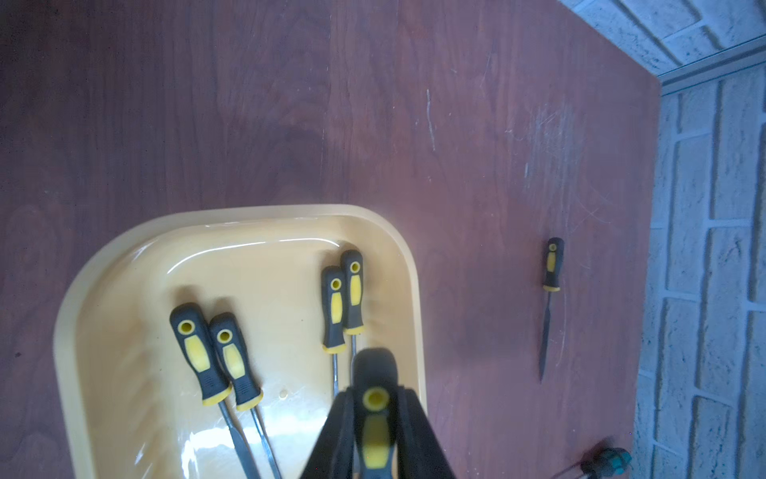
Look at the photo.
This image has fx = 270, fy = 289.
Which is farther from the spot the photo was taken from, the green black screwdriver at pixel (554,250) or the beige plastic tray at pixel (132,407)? The green black screwdriver.
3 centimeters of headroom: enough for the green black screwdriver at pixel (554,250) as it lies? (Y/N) Y.
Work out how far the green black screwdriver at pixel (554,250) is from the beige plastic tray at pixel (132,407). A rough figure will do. 39 centimeters.
